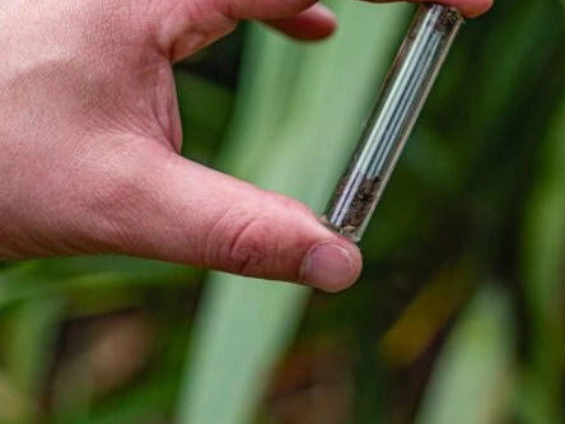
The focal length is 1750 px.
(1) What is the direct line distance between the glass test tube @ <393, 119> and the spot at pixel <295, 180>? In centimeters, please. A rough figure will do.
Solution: 12
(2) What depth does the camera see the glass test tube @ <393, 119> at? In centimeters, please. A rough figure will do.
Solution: 42
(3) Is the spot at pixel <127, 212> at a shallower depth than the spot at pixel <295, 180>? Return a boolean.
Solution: True
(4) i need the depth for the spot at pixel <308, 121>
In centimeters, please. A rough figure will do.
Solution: 56
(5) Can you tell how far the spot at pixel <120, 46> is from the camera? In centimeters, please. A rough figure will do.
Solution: 43
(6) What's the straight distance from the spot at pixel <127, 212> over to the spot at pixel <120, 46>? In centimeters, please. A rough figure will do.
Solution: 4
